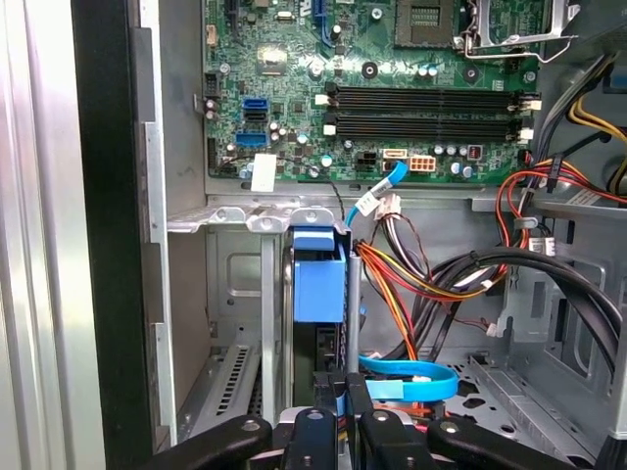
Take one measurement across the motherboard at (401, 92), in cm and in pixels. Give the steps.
Physical span ≈ 24.1 cm
Edges: (204, 92), (534, 92)
Span in pixels = 534 - 204 = 330 px
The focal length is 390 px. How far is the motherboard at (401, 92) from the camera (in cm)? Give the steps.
Distance from the camera = focal length × physical span / span in pixels = 390 × 24.1 / 330 = 28.5 cm
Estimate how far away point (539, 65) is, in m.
0.286
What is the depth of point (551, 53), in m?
0.268
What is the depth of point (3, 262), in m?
0.133
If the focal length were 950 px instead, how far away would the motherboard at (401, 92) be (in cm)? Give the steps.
Distance from the camera = focal length × physical span / span in pixels = 950 × 24.1 / 330 = 69.4 cm
